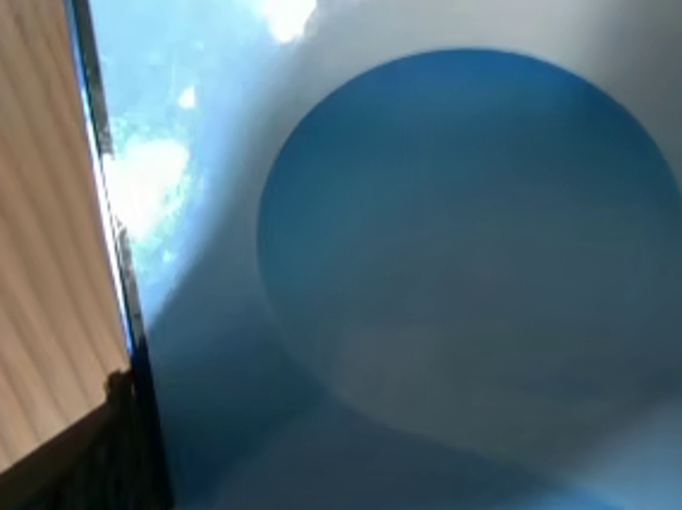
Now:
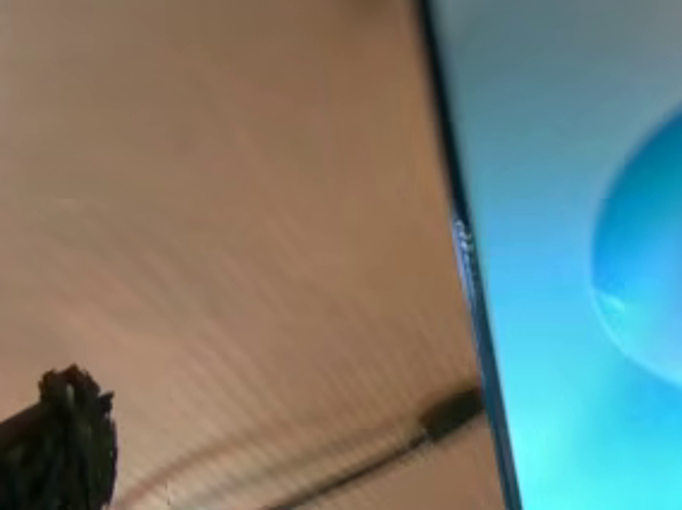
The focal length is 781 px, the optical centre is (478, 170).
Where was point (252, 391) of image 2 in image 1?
hidden
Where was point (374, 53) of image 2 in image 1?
hidden
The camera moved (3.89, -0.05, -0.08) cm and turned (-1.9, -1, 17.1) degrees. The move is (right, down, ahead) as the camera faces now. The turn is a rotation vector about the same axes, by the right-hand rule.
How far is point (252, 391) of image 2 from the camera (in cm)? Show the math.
Match in image 1: hidden, so can't triangulate
Estimated depth: about 22.6 cm
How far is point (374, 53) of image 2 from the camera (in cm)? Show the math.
Match in image 1: hidden, so can't triangulate
Estimated depth: about 16.8 cm
